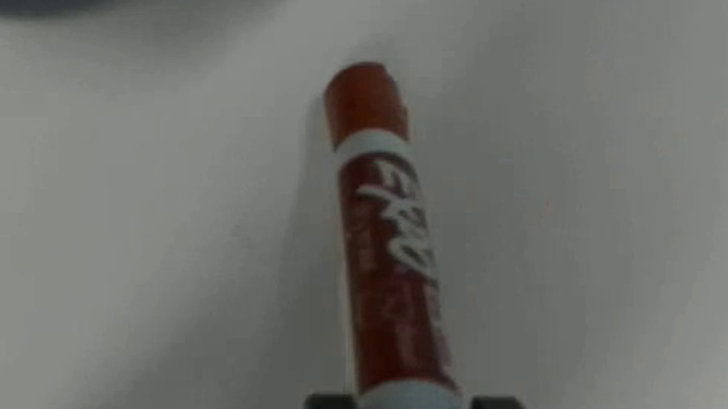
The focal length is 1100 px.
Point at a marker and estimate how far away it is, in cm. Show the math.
Location: (399, 372)
Endpoints: (347, 309), (439, 292)
Size in pixels = sqrt((439 - 347)**2 + (309 - 292)**2) = 94 px
Real size ~ 1.5 cm
Distance = focal length * real size / size in pixels = 1100 * 1.5 / 94 = 17.6 cm
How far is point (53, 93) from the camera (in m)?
0.239
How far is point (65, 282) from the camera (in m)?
0.242
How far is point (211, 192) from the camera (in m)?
0.257
